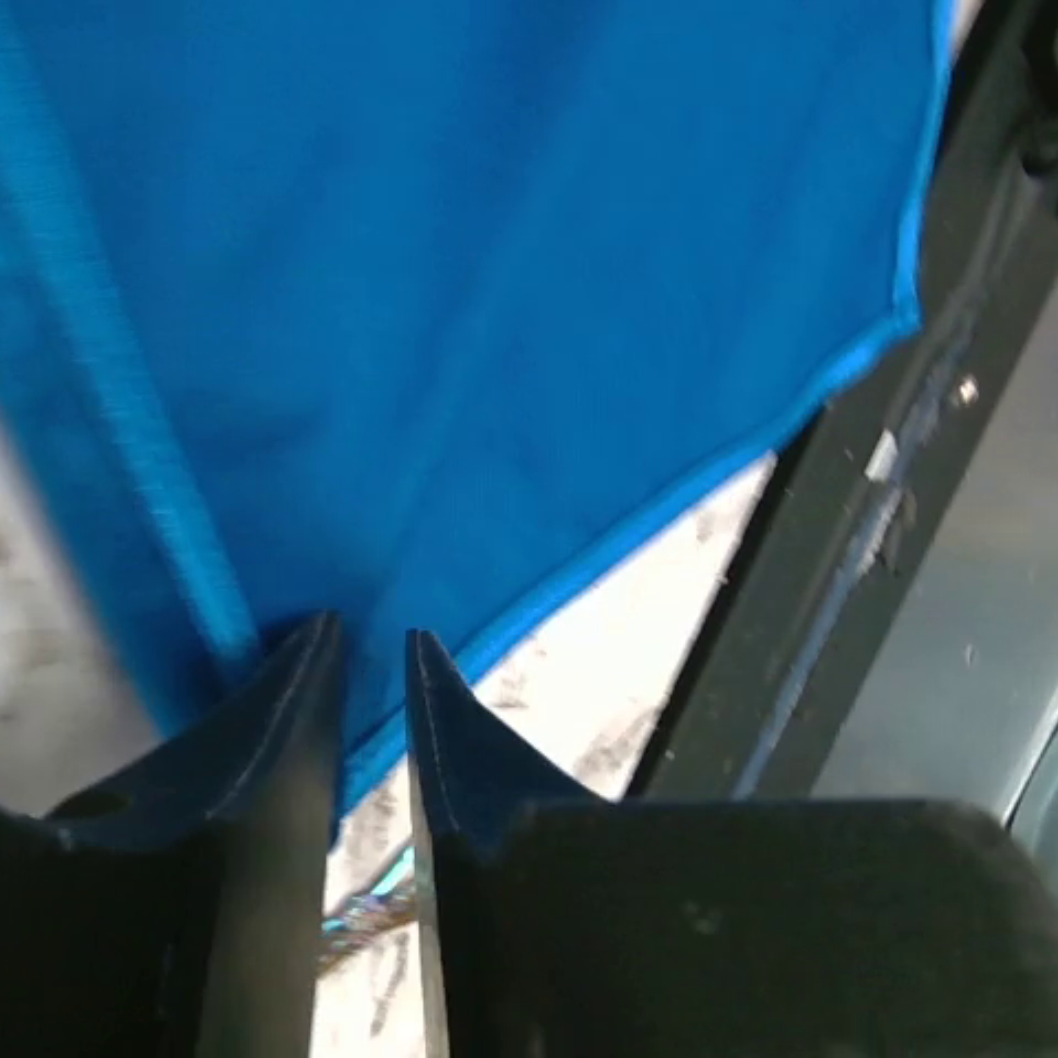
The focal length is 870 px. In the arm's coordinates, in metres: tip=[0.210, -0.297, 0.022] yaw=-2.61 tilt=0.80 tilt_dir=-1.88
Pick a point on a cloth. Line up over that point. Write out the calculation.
Cloth: pixel (375, 314)
Going straight down, the gripper lands at: (349, 637)
Gap right in the picture ≈ 0.006 m
Gap up in the picture ≈ 0.056 m
Picture right, in the arm's axes = (cos(yaw), sin(yaw)) = (cos(-2.61), sin(-2.61)) = (-0.862, -0.507)
Picture up, in the arm's axes = (-sin(yaw), cos(yaw)) = (0.507, -0.862)
Move = gap right · picture right + gap up · picture up = 0.006 · (-0.862, -0.507) + 0.056 · (0.507, -0.862) = (0.023, -0.051) m
New position = tip + move = (0.210, -0.297) + (0.023, -0.051) = (0.233, -0.348) m
Length of the move = √(0.023² + (-0.051)²) = 0.056 m
Lined up already (within 0.02 m)? 0.056 ≥ 0.02, so no
